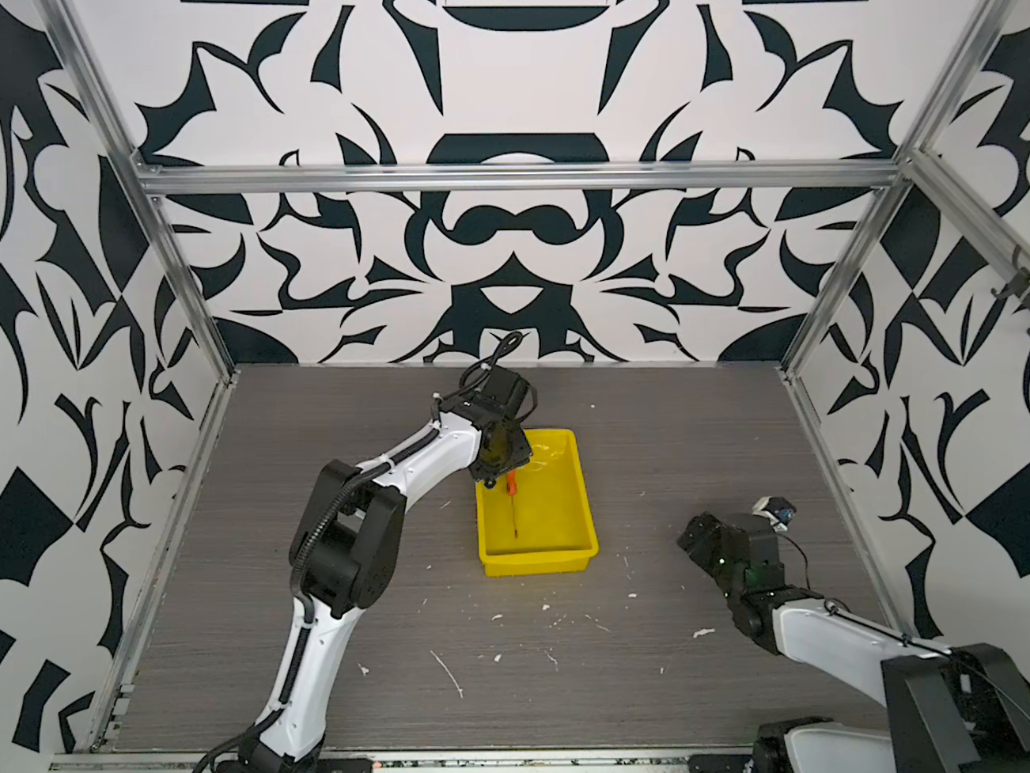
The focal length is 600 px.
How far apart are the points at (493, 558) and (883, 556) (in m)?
0.677
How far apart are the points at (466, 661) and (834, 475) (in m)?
0.771
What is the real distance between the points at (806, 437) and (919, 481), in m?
0.252
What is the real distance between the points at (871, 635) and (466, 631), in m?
0.525
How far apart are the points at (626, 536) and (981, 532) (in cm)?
47.4
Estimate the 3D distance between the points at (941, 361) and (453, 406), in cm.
71.9
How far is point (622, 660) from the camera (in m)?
0.862
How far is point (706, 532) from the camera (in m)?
0.857
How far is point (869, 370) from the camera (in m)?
1.045
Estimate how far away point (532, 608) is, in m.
0.911
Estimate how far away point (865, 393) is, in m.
1.054
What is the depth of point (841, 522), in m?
1.013
